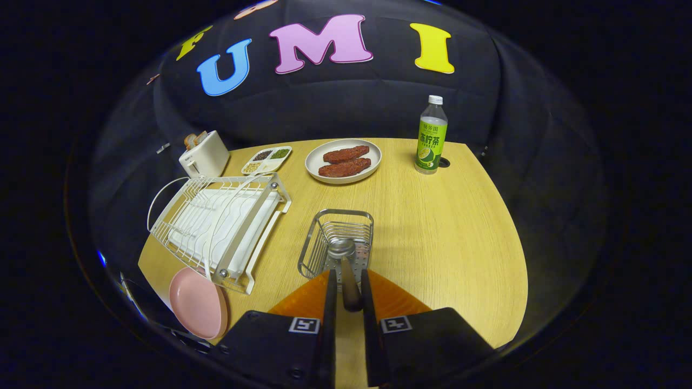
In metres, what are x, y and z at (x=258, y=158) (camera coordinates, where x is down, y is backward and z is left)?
(-0.174, -0.542, 0.320)

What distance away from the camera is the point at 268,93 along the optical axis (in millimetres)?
509

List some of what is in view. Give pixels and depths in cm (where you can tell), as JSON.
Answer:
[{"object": "wire basket", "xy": [324, 233]}, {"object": "white toaster", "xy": [205, 154], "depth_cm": 42.5}, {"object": "green bottle", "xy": [431, 138], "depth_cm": 32.3}, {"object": "white dish rack", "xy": [217, 224], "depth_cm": 33.2}, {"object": "pink plate", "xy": [197, 303]}, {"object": "spoon", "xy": [343, 252], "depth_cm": 25.3}]

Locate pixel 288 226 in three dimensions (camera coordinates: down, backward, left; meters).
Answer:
(0.056, -0.326, 0.121)

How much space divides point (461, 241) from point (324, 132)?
632 millimetres

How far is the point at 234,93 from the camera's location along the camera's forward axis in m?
0.487

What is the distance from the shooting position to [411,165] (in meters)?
0.425

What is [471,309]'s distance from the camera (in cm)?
16.9

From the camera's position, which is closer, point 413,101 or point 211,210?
point 211,210

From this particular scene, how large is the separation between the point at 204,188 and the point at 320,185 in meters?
0.451

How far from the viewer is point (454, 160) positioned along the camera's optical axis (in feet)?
1.391

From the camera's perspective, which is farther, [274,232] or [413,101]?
[413,101]

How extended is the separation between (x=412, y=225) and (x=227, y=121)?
0.888 metres

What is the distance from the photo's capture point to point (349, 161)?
437 mm

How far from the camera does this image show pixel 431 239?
0.274 metres

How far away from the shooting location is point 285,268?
0.260 m

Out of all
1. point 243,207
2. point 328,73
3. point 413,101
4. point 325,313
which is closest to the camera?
point 325,313
